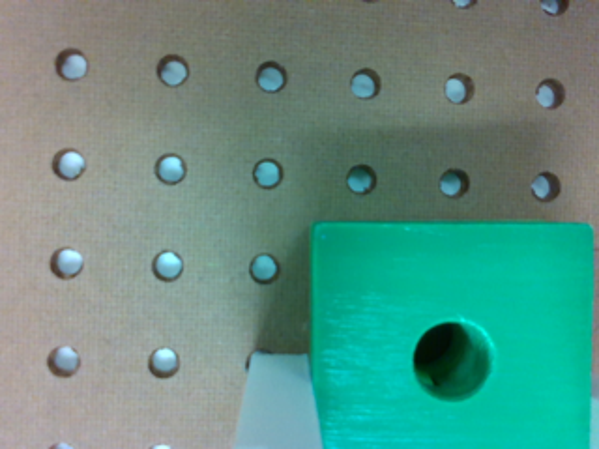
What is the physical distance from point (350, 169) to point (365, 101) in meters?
0.018

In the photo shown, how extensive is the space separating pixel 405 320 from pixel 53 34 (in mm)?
126

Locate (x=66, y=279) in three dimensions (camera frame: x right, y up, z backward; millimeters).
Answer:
(-59, -14, -147)

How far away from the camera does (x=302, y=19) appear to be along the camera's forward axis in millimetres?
149

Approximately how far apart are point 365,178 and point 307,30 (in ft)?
0.135

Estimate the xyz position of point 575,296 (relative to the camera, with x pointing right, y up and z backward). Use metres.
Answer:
(0.061, -0.016, -0.129)

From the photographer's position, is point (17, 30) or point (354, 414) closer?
point (354, 414)

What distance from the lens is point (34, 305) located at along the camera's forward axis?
0.480ft

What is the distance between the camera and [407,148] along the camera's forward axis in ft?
0.500

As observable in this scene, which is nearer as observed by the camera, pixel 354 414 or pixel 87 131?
pixel 354 414

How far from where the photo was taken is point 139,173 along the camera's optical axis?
0.483 feet

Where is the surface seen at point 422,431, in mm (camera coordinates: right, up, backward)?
(11, -19, -53)

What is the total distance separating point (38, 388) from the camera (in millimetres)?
147

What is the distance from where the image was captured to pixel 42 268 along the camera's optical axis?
0.479ft

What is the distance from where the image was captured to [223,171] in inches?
5.86

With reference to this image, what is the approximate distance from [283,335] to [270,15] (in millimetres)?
83

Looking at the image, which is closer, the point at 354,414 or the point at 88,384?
the point at 354,414

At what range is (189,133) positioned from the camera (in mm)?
148

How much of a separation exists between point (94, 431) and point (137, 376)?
1.7 cm

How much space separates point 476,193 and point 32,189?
0.115 meters

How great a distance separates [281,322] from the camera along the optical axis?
15.1cm
